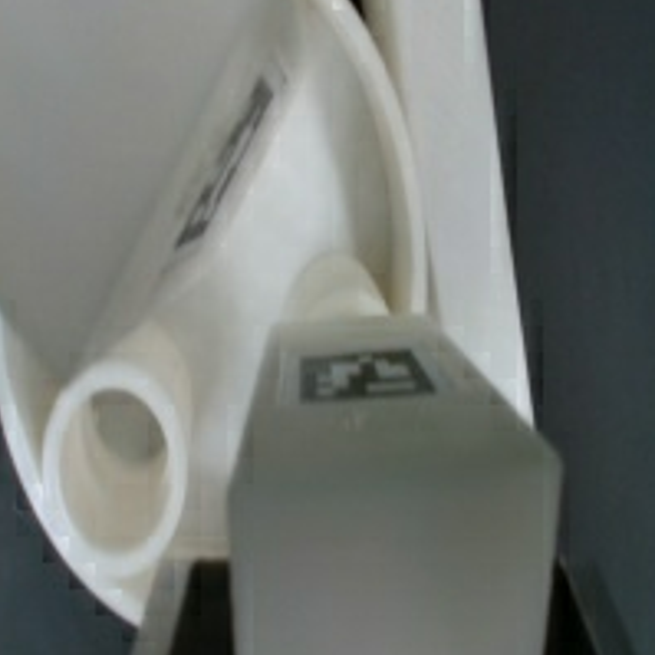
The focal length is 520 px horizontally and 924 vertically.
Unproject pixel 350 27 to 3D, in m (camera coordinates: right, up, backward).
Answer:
(0.005, 0.038, -0.116)

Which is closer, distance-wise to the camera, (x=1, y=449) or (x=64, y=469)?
(x=64, y=469)

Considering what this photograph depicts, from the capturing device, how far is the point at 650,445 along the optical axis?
0.630 feet

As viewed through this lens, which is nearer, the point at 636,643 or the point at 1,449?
the point at 1,449

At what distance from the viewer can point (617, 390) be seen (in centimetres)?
18.5

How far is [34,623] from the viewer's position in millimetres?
161

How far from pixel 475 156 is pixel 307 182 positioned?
4.4 cm

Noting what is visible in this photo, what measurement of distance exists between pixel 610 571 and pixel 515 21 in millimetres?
125

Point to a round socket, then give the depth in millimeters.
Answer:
(113,445), 145 millimeters

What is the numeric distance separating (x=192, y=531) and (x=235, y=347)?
0.114 feet

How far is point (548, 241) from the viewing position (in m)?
0.169

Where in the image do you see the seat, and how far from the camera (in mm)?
(31, 403), 126 mm

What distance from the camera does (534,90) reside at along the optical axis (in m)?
0.159

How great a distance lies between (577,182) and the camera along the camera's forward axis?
0.549 feet

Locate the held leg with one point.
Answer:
(376, 501)

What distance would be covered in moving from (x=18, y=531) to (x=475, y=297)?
13.6 centimetres

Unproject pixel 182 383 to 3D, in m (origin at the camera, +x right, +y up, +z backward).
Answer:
(-0.039, -0.009, -0.143)

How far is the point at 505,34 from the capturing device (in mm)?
154

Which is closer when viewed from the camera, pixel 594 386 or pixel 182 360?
pixel 182 360

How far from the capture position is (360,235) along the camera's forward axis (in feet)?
0.479
